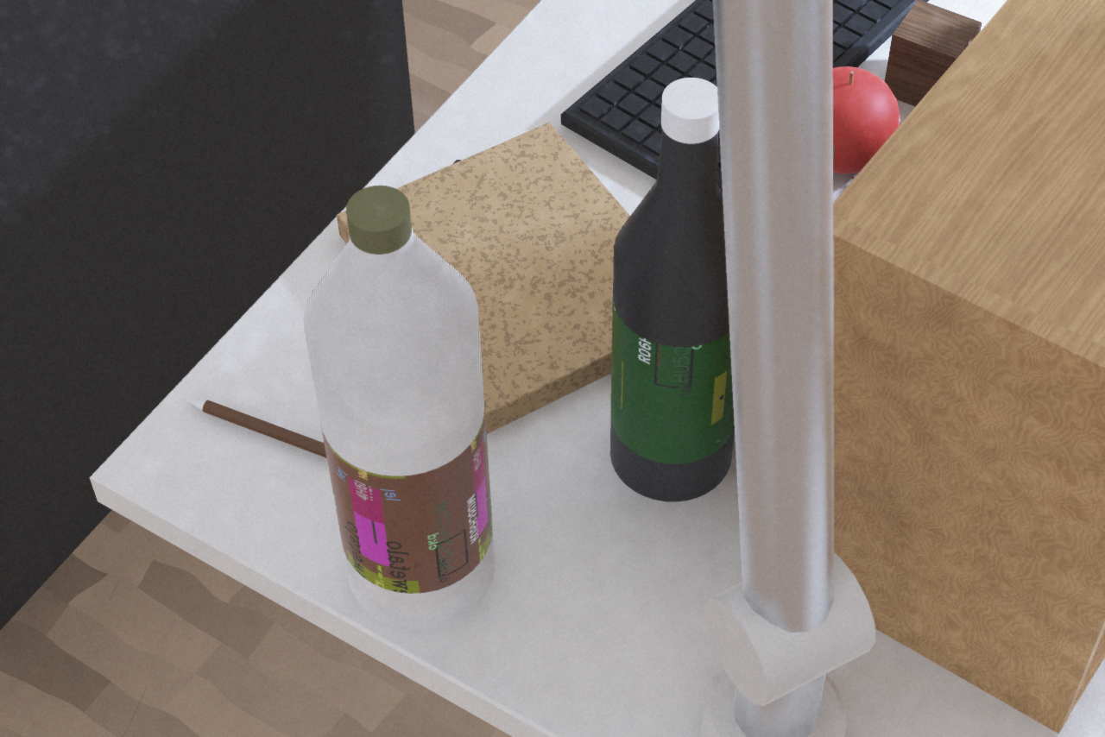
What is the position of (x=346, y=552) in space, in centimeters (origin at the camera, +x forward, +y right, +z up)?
(110.5, -11.8, -10.5)

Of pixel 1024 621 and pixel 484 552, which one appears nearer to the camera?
pixel 1024 621

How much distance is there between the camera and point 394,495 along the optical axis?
3.348 feet

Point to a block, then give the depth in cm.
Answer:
[925,49], 134.9 cm

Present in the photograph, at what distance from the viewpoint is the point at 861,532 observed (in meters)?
1.07

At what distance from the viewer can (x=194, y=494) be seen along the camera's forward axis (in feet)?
3.90

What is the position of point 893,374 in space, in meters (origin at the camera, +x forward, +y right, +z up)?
(0.956, 0.169, -0.003)

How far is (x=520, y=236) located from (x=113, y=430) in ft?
2.43

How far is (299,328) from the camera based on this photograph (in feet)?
4.17

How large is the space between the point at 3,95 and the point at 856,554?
823 millimetres

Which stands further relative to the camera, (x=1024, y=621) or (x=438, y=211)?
(x=438, y=211)

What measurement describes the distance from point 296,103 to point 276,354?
0.72 m

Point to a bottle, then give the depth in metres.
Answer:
[403,418], 0.968 metres

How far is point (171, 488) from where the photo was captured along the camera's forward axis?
3.913 ft

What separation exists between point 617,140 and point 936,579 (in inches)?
17.33

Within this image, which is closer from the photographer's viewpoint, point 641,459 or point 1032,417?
point 1032,417

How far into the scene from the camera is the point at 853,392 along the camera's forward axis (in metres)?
0.99

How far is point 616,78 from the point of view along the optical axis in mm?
1390

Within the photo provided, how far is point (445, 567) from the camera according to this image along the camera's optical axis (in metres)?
1.08
